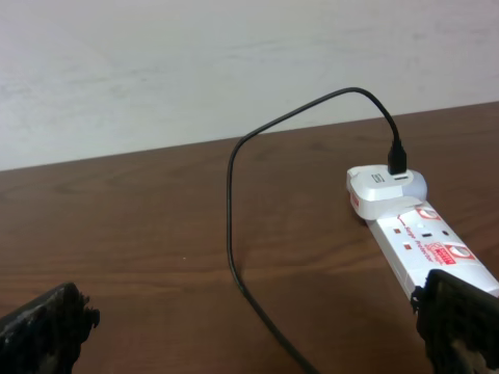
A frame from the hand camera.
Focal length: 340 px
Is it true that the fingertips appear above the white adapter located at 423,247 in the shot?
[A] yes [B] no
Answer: [B]
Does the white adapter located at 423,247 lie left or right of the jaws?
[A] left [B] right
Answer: [B]
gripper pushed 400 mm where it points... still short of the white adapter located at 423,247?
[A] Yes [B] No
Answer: [B]
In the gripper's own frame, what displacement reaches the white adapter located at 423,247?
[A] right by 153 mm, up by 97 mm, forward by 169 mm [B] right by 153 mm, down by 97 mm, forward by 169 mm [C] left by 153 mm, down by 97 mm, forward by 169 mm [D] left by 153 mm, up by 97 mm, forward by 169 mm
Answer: [B]
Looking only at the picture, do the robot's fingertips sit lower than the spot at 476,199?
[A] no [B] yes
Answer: [B]
